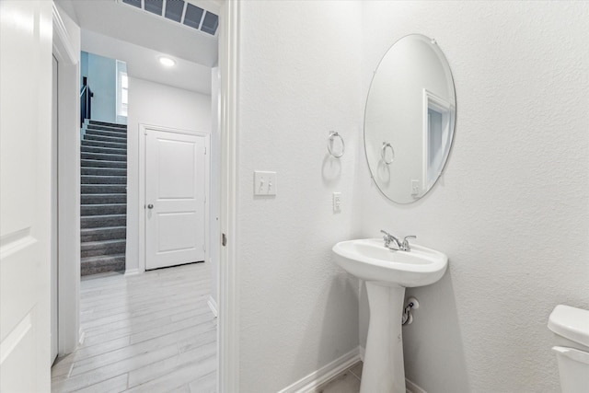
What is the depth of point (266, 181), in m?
1.163
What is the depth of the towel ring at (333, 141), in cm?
139.6
